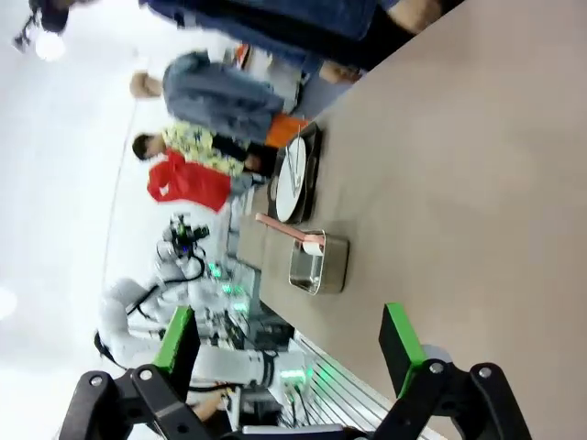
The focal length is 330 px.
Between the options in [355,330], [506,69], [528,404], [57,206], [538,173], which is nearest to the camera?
[528,404]

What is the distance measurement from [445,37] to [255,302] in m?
1.84

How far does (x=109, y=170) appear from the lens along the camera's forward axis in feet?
12.97

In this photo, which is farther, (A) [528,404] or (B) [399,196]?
(B) [399,196]

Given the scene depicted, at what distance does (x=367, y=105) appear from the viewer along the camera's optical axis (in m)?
0.65

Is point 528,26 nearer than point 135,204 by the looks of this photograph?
Yes

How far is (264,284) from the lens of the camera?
1.18 metres

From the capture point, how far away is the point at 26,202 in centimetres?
353.0

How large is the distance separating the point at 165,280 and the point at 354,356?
2.990 ft

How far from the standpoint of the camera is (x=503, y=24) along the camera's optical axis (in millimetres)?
311

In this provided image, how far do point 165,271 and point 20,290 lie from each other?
13.509 ft

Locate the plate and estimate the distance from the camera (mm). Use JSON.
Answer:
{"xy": [286, 180], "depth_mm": 1069}

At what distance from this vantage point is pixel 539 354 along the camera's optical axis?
230 mm

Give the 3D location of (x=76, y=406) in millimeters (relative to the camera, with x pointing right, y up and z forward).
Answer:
(-68, -56, 77)

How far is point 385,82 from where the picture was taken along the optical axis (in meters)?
0.59

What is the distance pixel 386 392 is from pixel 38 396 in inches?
218.68

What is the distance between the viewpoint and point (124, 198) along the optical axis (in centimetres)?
402.6

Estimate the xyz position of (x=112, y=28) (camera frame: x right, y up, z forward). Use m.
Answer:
(-2.451, 2.660, 3.449)
